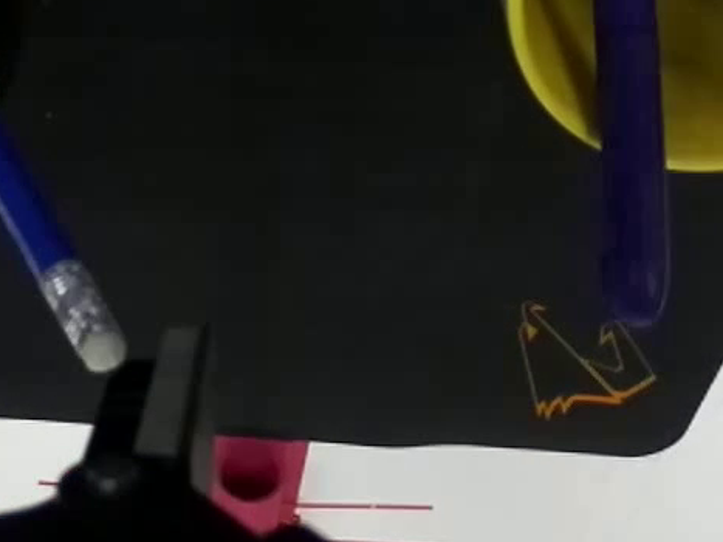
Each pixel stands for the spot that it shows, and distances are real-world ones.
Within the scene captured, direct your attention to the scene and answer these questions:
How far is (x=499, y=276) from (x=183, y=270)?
0.106m

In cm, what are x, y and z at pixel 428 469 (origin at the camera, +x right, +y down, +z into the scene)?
(2.7, 8.1, 46.1)

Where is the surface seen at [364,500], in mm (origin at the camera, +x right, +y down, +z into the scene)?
(1, 97, 477)

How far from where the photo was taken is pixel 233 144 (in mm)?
339

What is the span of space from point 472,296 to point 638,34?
19.2 centimetres

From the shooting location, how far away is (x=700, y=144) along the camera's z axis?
22.2 centimetres

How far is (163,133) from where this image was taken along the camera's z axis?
33.5cm

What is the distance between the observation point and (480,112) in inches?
13.06

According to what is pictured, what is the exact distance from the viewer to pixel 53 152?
13.41 inches

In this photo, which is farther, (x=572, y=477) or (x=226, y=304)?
(x=572, y=477)

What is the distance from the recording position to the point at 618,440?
17.54 inches

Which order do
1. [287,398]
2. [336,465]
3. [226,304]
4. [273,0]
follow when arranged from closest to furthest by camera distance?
[273,0], [226,304], [287,398], [336,465]

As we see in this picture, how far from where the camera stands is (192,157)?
0.342 m

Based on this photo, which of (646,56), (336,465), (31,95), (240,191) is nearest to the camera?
(646,56)

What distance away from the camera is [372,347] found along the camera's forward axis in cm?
40.4

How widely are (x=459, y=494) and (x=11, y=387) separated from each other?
0.188 m

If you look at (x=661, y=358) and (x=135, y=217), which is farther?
(x=661, y=358)

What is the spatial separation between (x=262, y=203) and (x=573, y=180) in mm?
98

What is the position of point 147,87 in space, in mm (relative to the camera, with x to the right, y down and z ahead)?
(-63, -54, 324)

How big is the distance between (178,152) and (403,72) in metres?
0.074

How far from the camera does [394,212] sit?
35.9cm

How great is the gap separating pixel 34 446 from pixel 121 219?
0.138m

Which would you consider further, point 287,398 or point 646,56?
point 287,398
